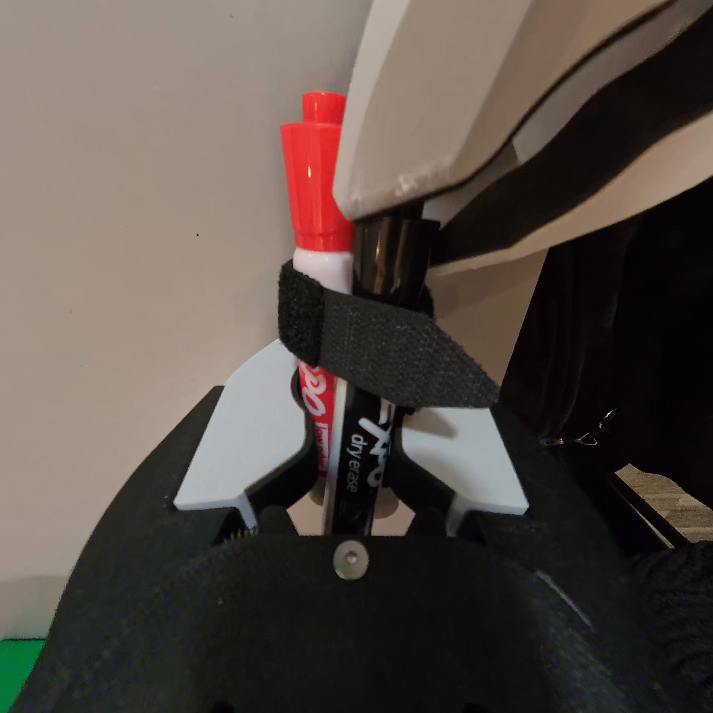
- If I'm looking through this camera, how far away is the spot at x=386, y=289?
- 61 mm.
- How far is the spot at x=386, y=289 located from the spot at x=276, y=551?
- 52 mm.
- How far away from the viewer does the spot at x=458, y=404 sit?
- 59 mm.
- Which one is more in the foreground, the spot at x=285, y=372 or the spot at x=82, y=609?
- The spot at x=82, y=609.
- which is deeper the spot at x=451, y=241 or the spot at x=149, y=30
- The spot at x=149, y=30.
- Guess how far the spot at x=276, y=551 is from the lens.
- 51 mm.
